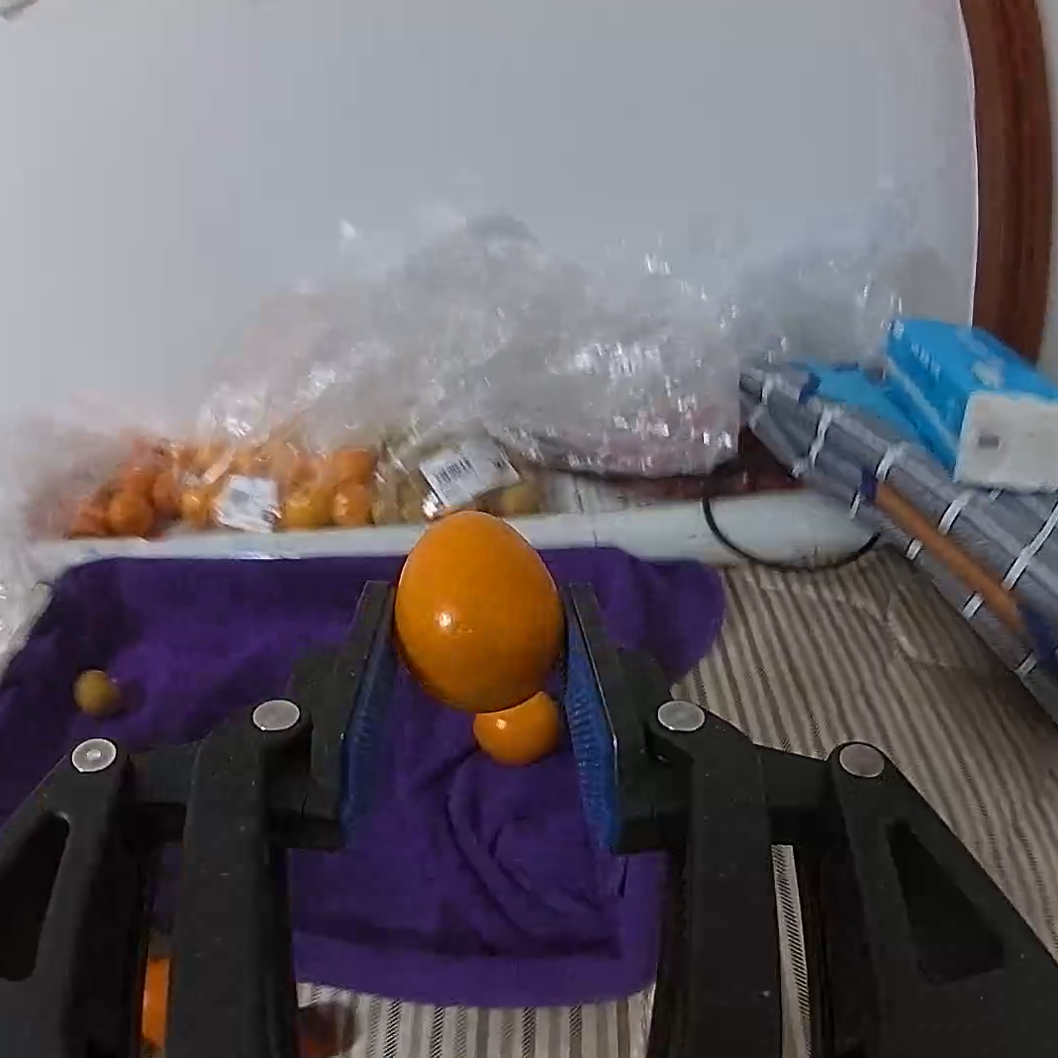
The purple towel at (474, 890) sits seven inches from the camera.
